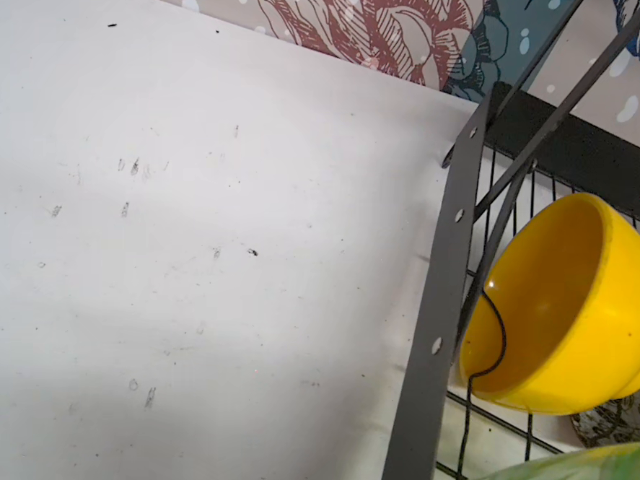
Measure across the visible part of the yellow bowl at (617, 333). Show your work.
Physical size ≈ 9.5 cm
Edges: (565, 413), (591, 195)
Size in the image = sqrt((591 - 565)^2 + (413 - 195)^2) = 220 px
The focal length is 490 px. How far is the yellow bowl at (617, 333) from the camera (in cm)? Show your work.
Distance from the camera = focal length * physical size / size in the image = 490 * 9.5 / 220 = 21.2 cm
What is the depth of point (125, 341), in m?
0.255
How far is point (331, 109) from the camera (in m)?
0.426
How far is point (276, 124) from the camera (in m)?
0.396
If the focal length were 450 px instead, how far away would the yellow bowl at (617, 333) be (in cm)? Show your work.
Distance from the camera = focal length * physical size / size in the image = 450 * 9.5 / 220 = 19.4 cm
